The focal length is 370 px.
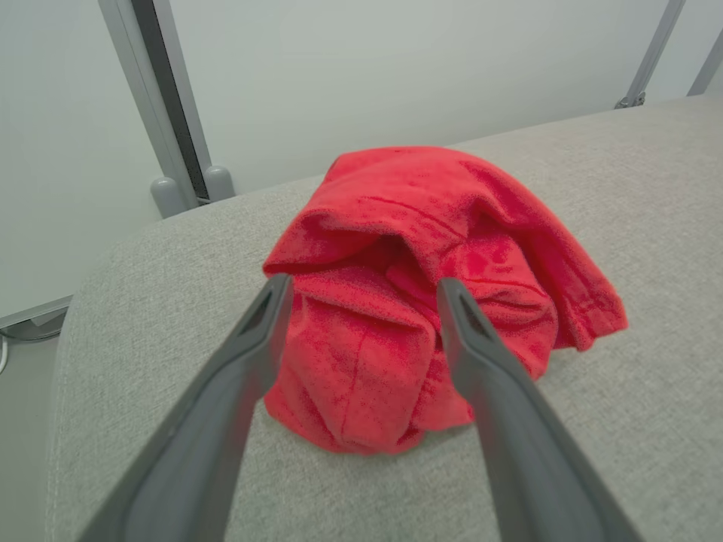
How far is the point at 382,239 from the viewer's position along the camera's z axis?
13.0 centimetres

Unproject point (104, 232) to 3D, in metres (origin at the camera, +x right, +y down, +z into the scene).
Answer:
(-0.391, -0.058, 0.558)

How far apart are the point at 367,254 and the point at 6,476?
0.654 metres

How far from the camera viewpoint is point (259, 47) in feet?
1.606

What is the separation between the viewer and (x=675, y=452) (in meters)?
0.147

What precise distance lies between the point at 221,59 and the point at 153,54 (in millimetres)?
81

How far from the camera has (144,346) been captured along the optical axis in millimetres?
204

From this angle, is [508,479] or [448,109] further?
[448,109]

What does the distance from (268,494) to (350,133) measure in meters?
0.597

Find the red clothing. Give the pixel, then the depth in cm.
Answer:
[416,301], 12.7 cm

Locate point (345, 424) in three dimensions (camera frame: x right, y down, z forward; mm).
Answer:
(-6, 52, 125)

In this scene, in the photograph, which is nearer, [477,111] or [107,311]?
[107,311]

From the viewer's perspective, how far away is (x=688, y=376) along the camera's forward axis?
0.171 meters

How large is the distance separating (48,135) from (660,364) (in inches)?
25.05

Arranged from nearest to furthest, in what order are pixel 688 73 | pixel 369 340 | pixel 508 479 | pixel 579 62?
pixel 508 479 → pixel 369 340 → pixel 579 62 → pixel 688 73

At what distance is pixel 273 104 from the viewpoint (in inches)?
21.57

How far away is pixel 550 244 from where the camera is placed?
13.1cm

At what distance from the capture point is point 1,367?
58.3cm
